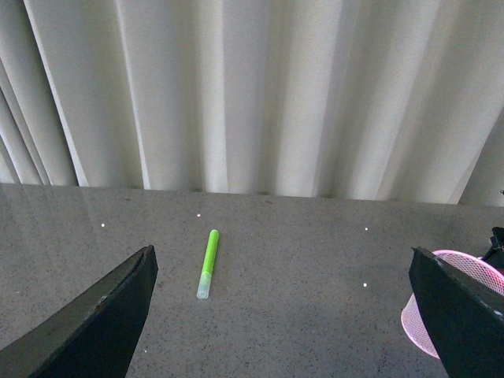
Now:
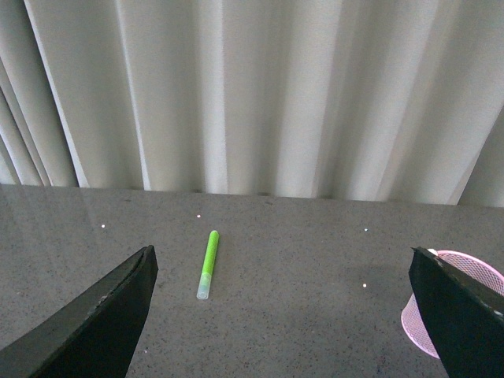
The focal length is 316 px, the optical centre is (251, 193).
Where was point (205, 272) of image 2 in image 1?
[205, 272]
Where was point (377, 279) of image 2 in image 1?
[377, 279]
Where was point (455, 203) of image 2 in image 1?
[456, 202]
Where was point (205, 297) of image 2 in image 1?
[205, 296]
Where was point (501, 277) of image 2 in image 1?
[501, 277]
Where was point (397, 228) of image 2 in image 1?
[397, 228]
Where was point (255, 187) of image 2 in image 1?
[255, 187]
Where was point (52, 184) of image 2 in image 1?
[51, 183]
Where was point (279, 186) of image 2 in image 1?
[280, 185]
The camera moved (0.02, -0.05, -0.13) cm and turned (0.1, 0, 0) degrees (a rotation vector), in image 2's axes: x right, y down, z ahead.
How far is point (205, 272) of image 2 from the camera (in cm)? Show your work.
Match in image 1: (205, 272)
Lens distortion: small
With the camera's turn undone = (205, 272) rotated by (-0.1, 0, 0) degrees = (205, 273)
Disparity in y = 273 − 272 = 1 px, too small to triangulate
Estimated depth ≈ 45.6 cm
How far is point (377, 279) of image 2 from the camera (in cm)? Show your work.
Match in image 1: (377, 279)
Lens distortion: small
With the camera's turn undone = (377, 279) rotated by (-0.1, 0, 0) degrees = (377, 280)
Disparity in y = 280 − 279 = 1 px, too small to triangulate
Estimated depth ≈ 47.4 cm
